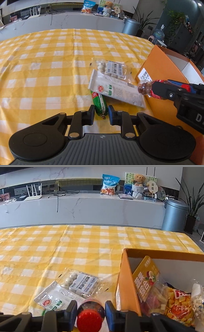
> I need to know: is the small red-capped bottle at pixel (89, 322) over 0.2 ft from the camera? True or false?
True.
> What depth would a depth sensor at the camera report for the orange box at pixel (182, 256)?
0.7 ft.
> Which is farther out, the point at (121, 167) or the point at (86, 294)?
The point at (121, 167).
